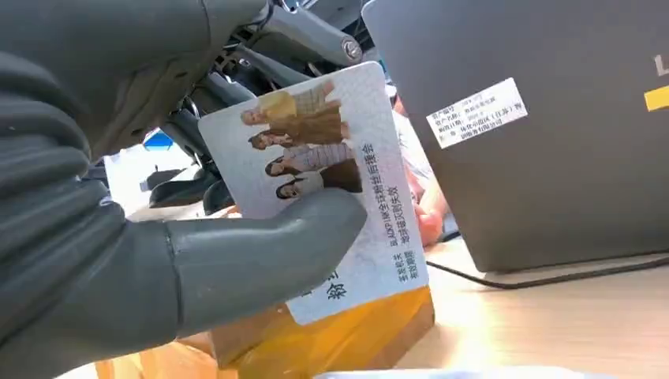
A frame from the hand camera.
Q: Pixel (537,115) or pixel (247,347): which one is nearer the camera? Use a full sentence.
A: Of pixel (537,115) and pixel (247,347), nearest the camera position is pixel (247,347).
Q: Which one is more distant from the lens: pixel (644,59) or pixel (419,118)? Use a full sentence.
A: When pixel (644,59) and pixel (419,118) are compared by camera distance, the farther is pixel (419,118).
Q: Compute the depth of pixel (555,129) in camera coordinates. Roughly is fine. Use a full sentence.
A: The distance from the camera to pixel (555,129) comes out to 0.24 metres.
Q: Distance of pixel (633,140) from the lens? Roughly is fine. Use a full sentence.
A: Pixel (633,140) appears at a camera distance of 0.23 metres.
